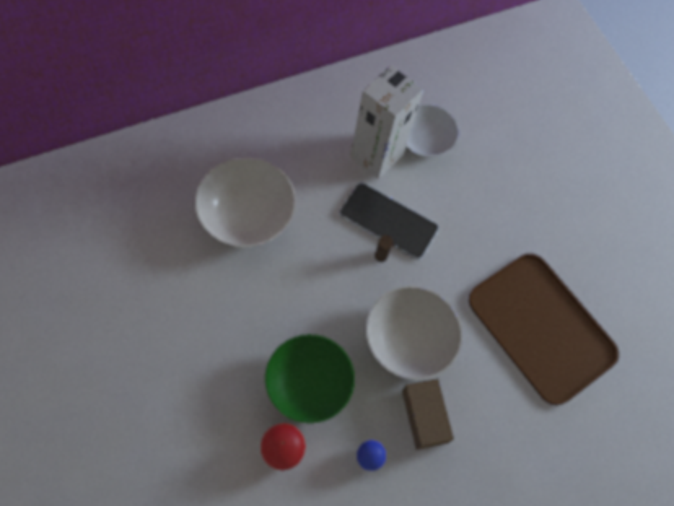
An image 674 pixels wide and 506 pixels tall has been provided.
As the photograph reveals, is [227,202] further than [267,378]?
Yes

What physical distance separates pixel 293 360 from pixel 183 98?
57.2cm

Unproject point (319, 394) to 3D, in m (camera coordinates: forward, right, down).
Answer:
(1.108, -0.026, 0.211)

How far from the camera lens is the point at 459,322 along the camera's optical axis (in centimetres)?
112.5

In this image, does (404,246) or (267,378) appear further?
(404,246)

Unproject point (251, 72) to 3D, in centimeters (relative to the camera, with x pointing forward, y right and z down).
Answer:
(140.1, -16.4, -34.5)

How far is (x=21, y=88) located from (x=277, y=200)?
1.479ft

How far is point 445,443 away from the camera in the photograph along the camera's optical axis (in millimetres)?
1084

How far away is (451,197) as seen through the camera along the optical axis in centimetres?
126.3

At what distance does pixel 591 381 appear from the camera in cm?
114.4

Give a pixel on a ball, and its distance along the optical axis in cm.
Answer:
(370, 456), 104.1 cm

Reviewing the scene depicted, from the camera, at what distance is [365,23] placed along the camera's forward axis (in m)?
1.415

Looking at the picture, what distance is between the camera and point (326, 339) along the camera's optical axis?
1101 millimetres

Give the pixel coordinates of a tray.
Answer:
(544, 329)

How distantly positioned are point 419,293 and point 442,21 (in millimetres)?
662

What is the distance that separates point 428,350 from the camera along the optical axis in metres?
1.148

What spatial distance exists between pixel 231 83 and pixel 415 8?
0.391m

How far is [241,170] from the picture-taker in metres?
1.217

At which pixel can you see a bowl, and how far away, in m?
(310, 378), 1.116 m
